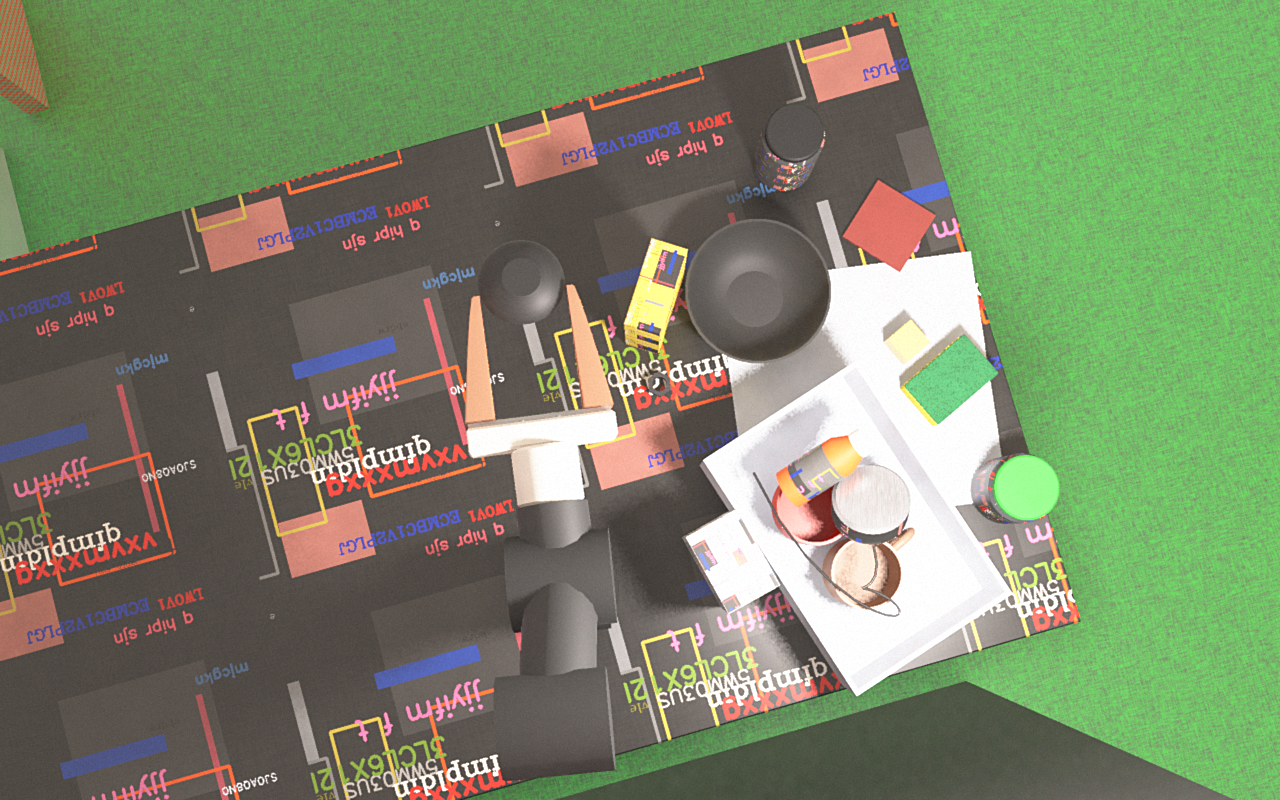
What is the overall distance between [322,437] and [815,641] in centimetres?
61.4

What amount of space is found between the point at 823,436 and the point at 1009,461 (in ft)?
0.732

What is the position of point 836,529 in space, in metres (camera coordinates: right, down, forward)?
(0.226, 0.149, 1.800)

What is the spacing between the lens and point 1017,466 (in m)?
1.694

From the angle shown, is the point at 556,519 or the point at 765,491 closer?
the point at 556,519

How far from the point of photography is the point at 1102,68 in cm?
278.8

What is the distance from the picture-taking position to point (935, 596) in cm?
179.7

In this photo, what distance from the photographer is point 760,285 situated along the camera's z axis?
5.997 ft

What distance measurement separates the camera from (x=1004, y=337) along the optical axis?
9.010 ft

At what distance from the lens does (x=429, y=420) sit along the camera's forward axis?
1819mm

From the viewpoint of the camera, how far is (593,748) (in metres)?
1.300

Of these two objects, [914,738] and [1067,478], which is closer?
[914,738]

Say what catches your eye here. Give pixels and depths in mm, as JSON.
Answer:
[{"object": "sponge", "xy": [948, 380], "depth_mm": 1784}]

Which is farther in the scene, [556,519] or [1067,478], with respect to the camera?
[1067,478]

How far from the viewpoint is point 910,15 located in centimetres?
279.7

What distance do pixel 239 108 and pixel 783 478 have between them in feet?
4.980

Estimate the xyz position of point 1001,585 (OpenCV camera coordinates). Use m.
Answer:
(0.389, 0.199, 1.682)

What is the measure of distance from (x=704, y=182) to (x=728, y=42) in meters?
1.027
